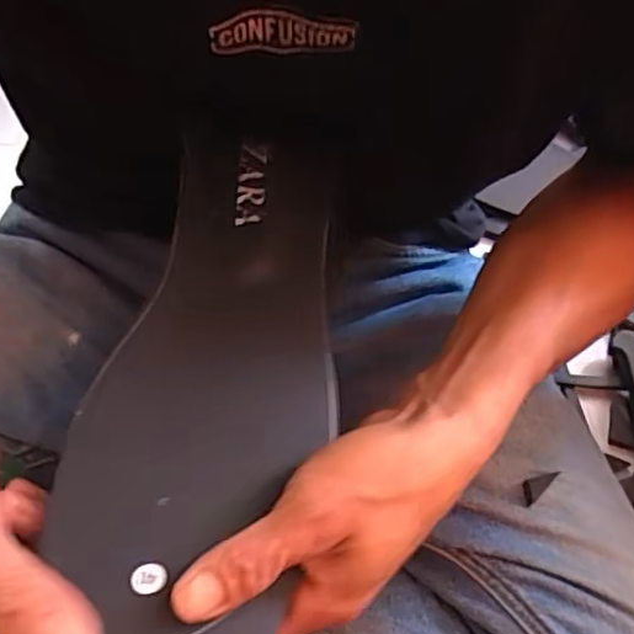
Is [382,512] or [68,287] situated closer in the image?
[382,512]

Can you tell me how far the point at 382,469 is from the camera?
0.833 feet

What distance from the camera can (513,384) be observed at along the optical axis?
11.30 inches

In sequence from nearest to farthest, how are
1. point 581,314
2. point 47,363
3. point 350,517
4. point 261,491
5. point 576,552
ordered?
1. point 350,517
2. point 261,491
3. point 581,314
4. point 576,552
5. point 47,363

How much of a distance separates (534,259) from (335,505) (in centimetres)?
15.7

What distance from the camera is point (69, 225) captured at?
43.7 centimetres

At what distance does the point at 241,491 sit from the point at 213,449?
0.067ft

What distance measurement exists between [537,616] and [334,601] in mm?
144

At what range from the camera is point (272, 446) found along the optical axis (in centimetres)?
28.4

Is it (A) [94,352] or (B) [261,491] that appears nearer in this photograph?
(B) [261,491]

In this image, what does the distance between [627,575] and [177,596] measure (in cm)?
24.0

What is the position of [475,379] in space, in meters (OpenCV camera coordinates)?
(0.066, 0.026, 0.284)

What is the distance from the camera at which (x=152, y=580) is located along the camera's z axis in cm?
25.4

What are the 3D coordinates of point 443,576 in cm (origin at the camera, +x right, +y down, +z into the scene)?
(7.0, 14.3, 37.5)

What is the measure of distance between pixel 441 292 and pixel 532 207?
10.9 cm

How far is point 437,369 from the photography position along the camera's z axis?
30.0 cm

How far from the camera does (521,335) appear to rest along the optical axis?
299mm

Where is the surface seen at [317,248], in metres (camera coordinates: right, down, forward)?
(0.000, -0.032, 0.328)

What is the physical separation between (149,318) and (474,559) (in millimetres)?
212

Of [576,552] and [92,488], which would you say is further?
[576,552]

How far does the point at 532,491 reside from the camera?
37.6cm

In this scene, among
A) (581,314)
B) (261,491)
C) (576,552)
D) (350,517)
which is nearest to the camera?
(350,517)

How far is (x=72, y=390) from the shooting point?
16.31 inches
